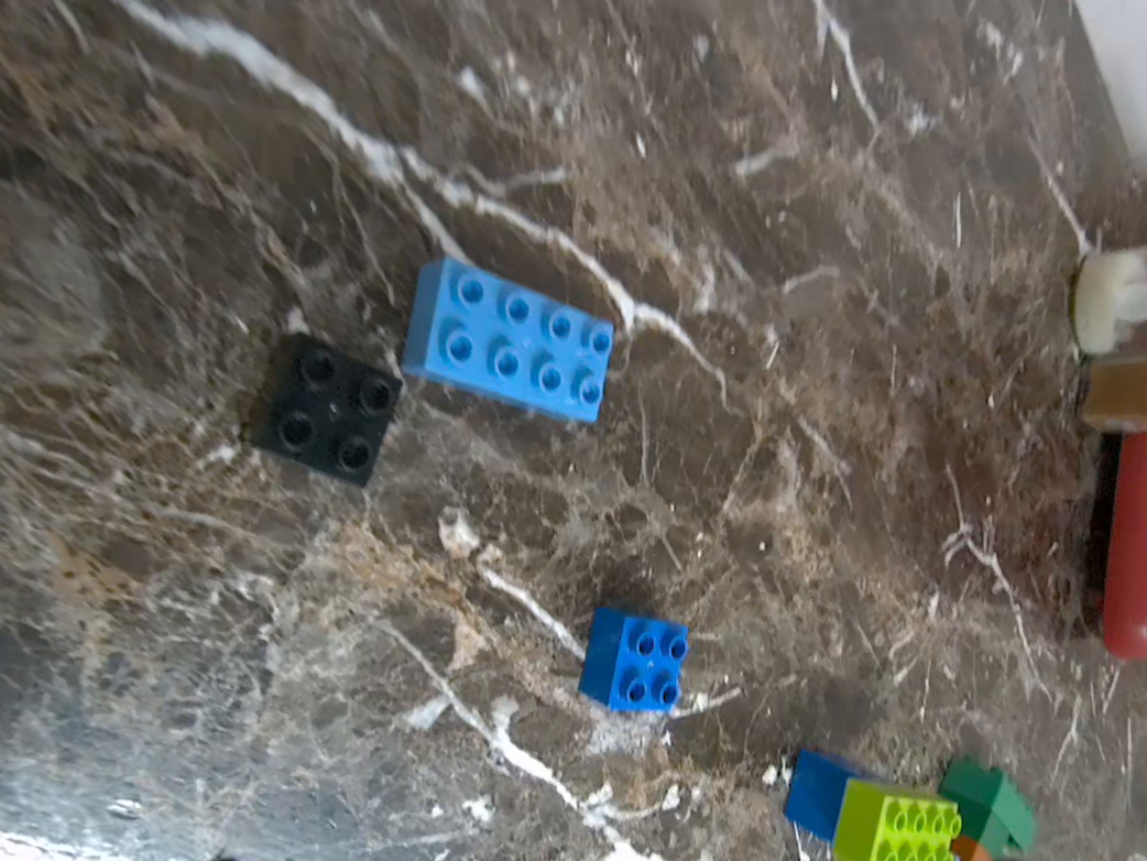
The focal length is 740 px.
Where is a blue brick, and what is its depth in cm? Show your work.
Position in the image: (496, 339)
Opposite edges: (413, 311), (606, 369)
Size in the image = √((606 − 413)² + (369 − 311)²) = 202 px
Physical size ≈ 6.5 cm
Depth = focal length × physical size / size in the image = 740 × 6.5 / 202 = 23.8 cm
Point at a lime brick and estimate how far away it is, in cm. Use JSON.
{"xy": [900, 826], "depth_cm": 31.3}
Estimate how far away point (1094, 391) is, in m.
0.511
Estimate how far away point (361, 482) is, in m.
0.207
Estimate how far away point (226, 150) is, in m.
0.197
